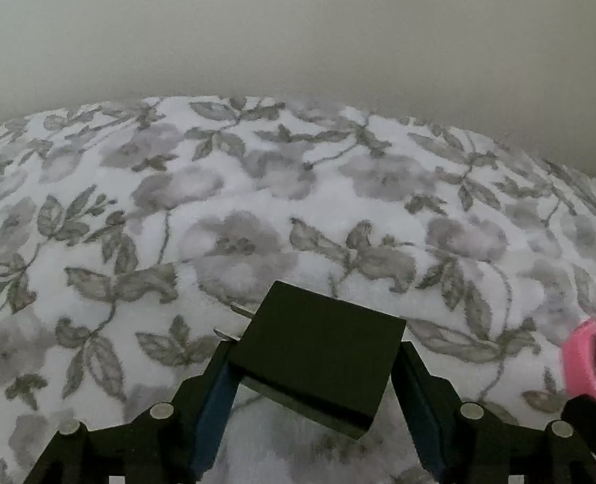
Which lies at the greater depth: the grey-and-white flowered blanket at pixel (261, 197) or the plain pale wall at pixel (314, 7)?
plain pale wall
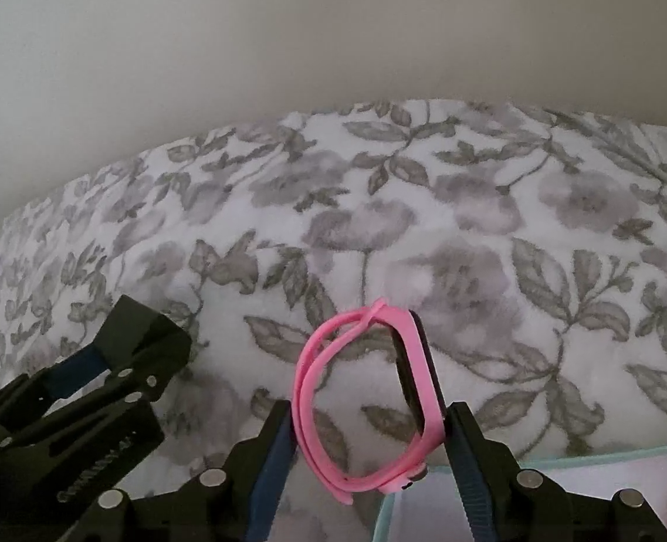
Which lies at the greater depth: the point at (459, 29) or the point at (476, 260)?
point at (459, 29)
